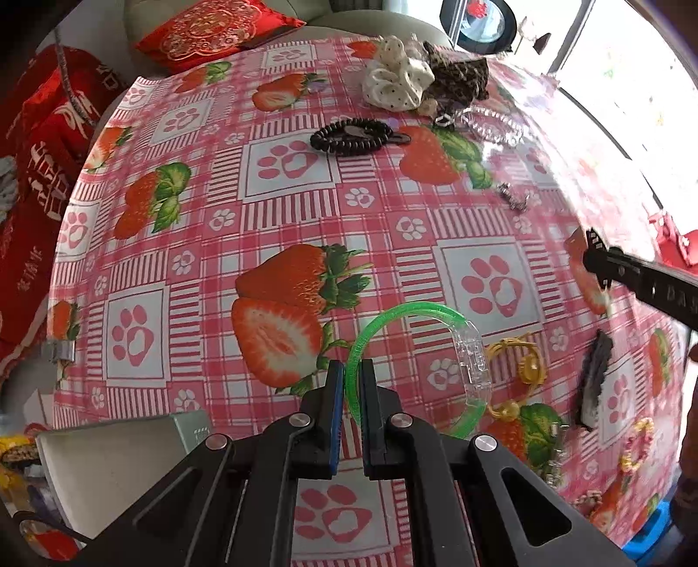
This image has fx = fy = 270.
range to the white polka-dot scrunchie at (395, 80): 18.9 centimeters
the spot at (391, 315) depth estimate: 13.7 centimeters
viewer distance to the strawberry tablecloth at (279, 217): 17.2 centimeters
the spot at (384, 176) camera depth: 18.4 centimeters
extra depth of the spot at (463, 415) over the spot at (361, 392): 2.8 centimeters
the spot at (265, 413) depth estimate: 13.6 centimeters
